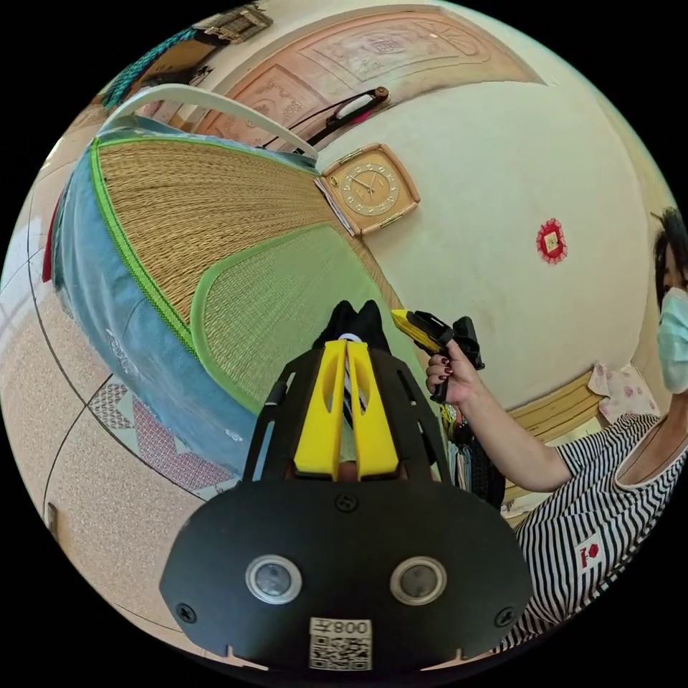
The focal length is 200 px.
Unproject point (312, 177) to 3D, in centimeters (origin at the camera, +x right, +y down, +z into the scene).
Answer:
(-16.6, -78.7, 70.9)

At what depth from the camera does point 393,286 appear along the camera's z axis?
1.151 metres

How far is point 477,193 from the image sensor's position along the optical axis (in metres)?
0.724

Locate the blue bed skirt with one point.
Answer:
[108, 287]

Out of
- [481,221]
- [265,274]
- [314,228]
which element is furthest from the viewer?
[481,221]

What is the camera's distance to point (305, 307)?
353mm

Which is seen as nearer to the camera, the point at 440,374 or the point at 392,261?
the point at 440,374

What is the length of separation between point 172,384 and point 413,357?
0.950 m

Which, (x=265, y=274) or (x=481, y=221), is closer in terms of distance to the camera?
(x=265, y=274)

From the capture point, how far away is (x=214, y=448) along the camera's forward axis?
0.259 metres

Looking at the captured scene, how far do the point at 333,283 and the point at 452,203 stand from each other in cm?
87.0

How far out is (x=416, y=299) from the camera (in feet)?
3.865

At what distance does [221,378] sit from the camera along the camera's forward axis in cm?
17.2

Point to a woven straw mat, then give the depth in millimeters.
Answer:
(207,193), 215 millimeters

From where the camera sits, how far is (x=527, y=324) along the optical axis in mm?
1103

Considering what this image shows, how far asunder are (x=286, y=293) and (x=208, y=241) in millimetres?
147

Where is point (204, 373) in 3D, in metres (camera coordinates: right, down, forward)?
(-0.148, 0.023, 0.177)

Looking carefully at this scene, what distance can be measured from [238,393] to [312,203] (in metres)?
0.701

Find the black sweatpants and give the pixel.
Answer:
[356,322]

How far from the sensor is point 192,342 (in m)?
0.160
